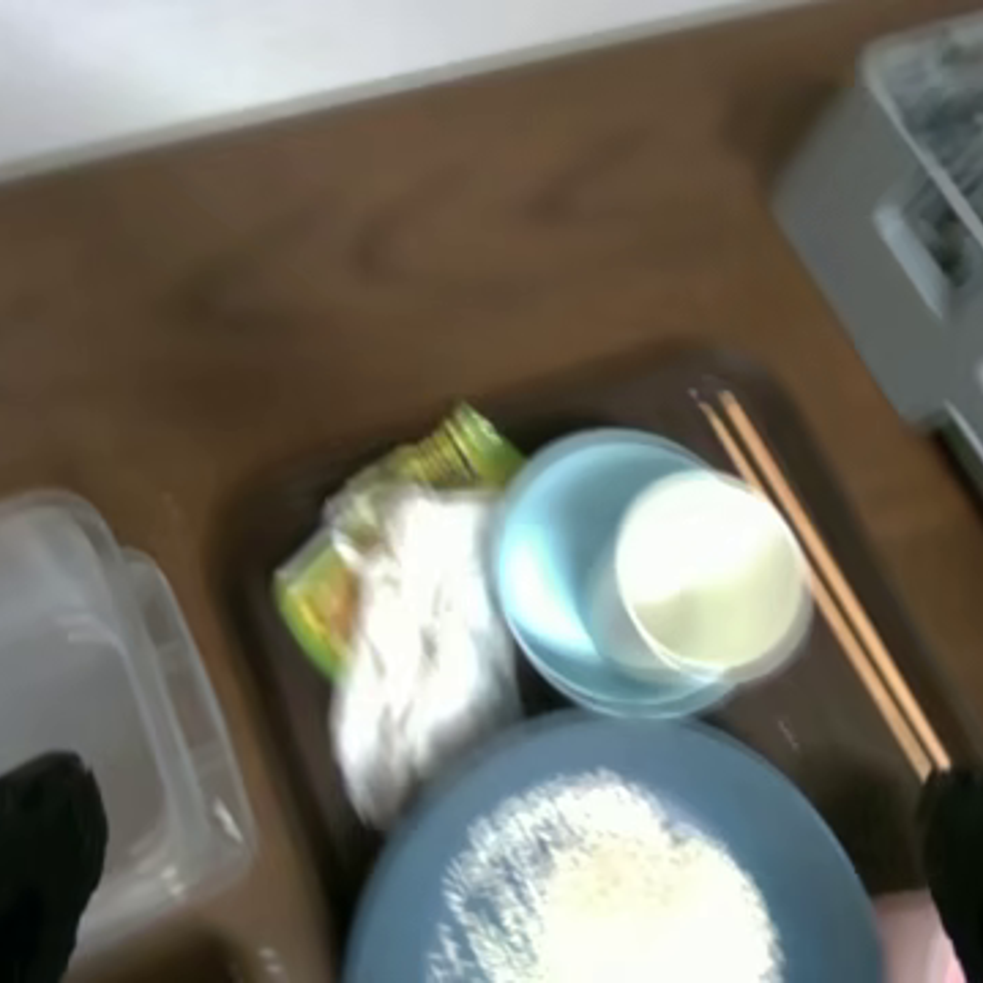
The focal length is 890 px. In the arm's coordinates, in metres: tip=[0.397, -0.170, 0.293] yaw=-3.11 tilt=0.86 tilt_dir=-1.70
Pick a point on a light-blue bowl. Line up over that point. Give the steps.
Light-blue bowl: at (593, 468)
Going straight down, the gripper lands at: (376, 841)
Gap right in the picture ~ 0.085 m
Gap up in the picture ~ 0.157 m
Picture right, in the arm's axes = (cos(yaw), sin(yaw)) = (cos(-3.11), sin(-3.11)) = (-1.000, -0.032)
Picture up, in the arm's axes = (-sin(yaw), cos(yaw)) = (0.032, -1.000)
Move = gap right * picture right + gap up * picture up = 0.085 * (-1.000, -0.032) + 0.157 * (0.032, -1.000) = (-0.080, -0.160) m
New position = tip + move = (0.397, -0.170) + (-0.080, -0.160) = (0.317, -0.330) m
Distance to move = sqrt((-0.080)**2 + (-0.160)**2) = 0.179 m
Already lined up (within 0.02 m)? 0.179 >= 0.02, so no
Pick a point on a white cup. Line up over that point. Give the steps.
White cup: at (703, 599)
Going straight down, the gripper lands at: (376, 841)
Gap right in the picture ~ 0.116 m
Gap up in the picture ~ 0.088 m
Picture right, in the arm's axes = (cos(yaw), sin(yaw)) = (cos(-3.11), sin(-3.11)) = (-1.000, -0.032)
Picture up, in the arm's axes = (-sin(yaw), cos(yaw)) = (0.032, -1.000)
Move = gap right * picture right + gap up * picture up = 0.116 * (-1.000, -0.032) + 0.088 * (0.032, -1.000) = (-0.113, -0.092) m
New position = tip + move = (0.397, -0.170) + (-0.113, -0.092) = (0.284, -0.262) m
Distance to move = sqrt((-0.113)**2 + (-0.092)**2) = 0.146 m
Already lined up (within 0.02 m)? 0.146 >= 0.02, so no
